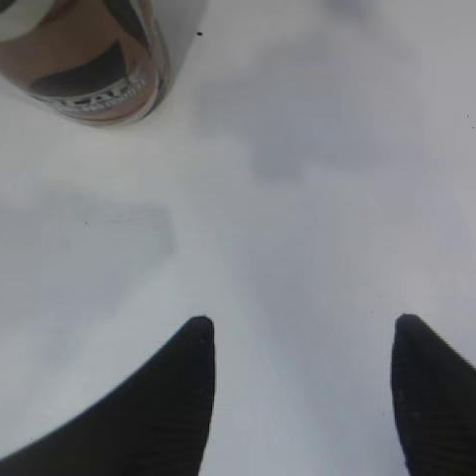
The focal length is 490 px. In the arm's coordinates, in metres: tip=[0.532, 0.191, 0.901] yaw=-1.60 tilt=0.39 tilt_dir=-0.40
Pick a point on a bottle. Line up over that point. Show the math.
Bottle: at (89, 59)
Spot straight below the gripper: (264, 284)
Error right in the image ≈ -0.059 m
Error up in the image ≈ 0.080 m
Image right, in the arm's axes = (cos(yaw), sin(yaw)) = (cos(-1.60), sin(-1.60)) = (-0.029, -1.000)
Image up, in the arm's axes = (-sin(yaw), cos(yaw)) = (1.000, -0.029)
Move = error right × image right + error up × image up = -0.059 × (-0.029, -1.000) + 0.080 × (1.000, -0.029) = (0.082, 0.057) m
New position = tip + move = (0.532, 0.191) + (0.082, 0.057) = (0.614, 0.248) m
Length of the move = √(0.082² + 0.057²) = 0.100 m
Lined up before the move (within 0.02 m)? 0.100 ≥ 0.02, so no
